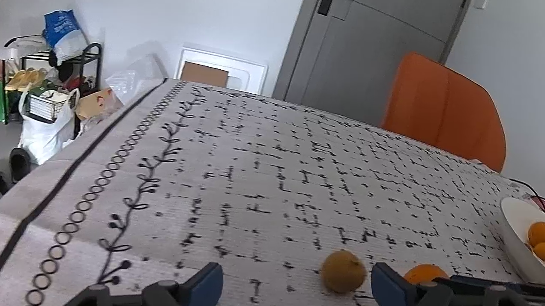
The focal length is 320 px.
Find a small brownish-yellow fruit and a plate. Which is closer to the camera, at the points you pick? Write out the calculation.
Small brownish-yellow fruit: at (343, 272), depth ≈ 18.6 cm
Plate: at (519, 214), depth ≈ 35.8 cm
Compare the depths: 18.6 < 35.8
Answer: small brownish-yellow fruit
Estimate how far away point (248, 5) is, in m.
1.387
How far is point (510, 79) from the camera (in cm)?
113.0
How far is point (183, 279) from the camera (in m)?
0.162
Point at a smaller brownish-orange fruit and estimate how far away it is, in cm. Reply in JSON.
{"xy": [540, 232], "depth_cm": 32.9}
